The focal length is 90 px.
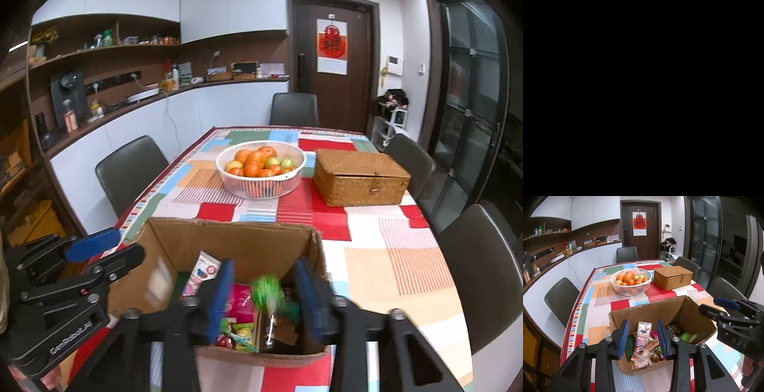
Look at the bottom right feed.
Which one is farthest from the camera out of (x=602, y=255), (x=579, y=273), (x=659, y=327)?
(x=602, y=255)

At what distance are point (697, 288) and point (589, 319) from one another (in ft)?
2.25

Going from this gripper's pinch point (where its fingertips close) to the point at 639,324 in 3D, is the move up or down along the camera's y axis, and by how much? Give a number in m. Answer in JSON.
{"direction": "down", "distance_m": 0.041}

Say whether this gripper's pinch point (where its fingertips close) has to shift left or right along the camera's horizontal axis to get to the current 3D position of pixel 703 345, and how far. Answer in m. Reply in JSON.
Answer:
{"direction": "right", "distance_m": 0.057}

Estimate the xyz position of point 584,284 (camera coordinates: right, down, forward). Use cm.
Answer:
(-48.3, -11.6, 66.6)

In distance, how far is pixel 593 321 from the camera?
38.0 centimetres

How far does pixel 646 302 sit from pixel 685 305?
0.744 ft

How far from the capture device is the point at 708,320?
19.3 centimetres

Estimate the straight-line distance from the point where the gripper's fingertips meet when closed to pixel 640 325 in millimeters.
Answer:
136

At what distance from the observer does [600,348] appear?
0.214 feet

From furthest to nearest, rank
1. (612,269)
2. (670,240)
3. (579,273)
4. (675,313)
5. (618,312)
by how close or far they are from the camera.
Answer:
(670,240), (579,273), (612,269), (675,313), (618,312)

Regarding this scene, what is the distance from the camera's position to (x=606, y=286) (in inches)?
24.33

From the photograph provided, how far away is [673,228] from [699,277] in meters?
1.35

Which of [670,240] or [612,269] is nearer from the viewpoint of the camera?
[612,269]

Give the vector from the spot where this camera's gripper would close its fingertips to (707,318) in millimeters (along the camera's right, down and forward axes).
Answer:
(170, 18, 64)

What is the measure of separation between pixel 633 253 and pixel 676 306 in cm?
150.8

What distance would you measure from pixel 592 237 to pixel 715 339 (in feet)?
7.91

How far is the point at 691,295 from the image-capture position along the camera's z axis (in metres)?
0.51

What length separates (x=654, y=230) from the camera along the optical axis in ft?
6.28

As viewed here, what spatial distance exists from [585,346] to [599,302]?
0.46 m

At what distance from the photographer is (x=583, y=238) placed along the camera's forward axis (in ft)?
4.68

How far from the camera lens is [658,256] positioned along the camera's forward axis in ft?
7.45

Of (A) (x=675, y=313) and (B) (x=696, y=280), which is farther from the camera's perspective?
(B) (x=696, y=280)

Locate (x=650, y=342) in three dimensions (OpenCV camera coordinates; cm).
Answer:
(2.5, 13.6, 26.8)

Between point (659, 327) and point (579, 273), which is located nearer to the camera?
point (659, 327)

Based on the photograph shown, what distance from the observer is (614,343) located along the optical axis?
7.7cm

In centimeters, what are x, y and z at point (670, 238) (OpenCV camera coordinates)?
(69.1, -149.9, 188.0)
